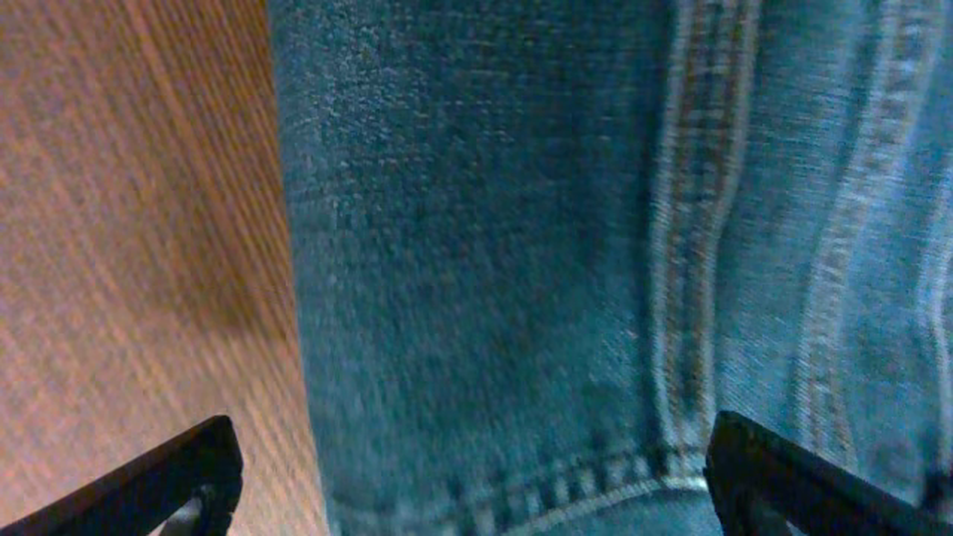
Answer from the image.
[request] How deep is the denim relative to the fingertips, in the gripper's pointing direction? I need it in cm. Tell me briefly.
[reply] Depth-wise, along the approach, the denim lies in front of the fingers by 2.5 cm.
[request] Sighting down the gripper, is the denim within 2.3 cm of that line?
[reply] No
